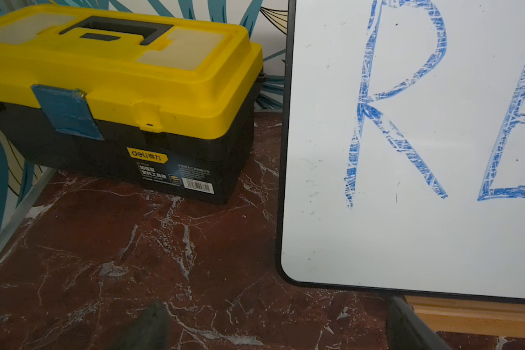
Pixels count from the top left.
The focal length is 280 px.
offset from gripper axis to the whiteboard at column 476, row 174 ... 0.169 metres right, 0.031 metres down
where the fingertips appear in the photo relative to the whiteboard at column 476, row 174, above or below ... below
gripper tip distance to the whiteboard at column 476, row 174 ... 0.219 metres
